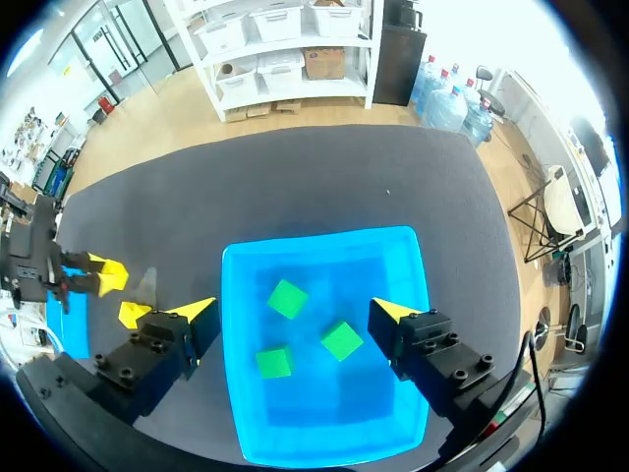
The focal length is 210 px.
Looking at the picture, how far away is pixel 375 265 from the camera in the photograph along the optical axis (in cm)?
22.0

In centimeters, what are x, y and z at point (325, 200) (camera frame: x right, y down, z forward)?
(2.9, -3.7, 25.9)

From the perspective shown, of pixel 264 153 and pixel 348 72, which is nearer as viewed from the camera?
pixel 264 153

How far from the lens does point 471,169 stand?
258 millimetres

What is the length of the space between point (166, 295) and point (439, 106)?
1435 mm

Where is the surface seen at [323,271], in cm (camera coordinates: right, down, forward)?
(2.4, 4.6, 22.5)

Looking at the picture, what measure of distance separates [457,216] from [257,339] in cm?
30.4

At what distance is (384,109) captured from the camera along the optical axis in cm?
123.9

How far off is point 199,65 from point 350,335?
4.861ft

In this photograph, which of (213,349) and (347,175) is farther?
(347,175)

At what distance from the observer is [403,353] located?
71mm

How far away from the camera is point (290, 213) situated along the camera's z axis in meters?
0.257

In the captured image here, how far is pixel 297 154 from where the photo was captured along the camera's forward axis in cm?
28.8

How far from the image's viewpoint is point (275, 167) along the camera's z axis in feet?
0.931

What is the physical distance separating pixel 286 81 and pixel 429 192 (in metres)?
1.260

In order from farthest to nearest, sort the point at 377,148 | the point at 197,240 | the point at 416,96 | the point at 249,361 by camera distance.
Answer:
1. the point at 416,96
2. the point at 377,148
3. the point at 197,240
4. the point at 249,361

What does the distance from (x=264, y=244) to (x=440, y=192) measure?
0.827 feet

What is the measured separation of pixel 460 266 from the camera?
21.1 centimetres

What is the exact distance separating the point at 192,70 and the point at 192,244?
3.151 metres

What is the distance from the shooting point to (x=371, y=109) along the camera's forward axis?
1.249 meters

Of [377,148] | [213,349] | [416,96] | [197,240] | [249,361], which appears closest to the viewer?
[249,361]

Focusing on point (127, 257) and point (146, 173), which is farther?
point (146, 173)

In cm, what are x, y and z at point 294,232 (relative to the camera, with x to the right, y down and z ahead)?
(-1.0, 0.3, 24.8)
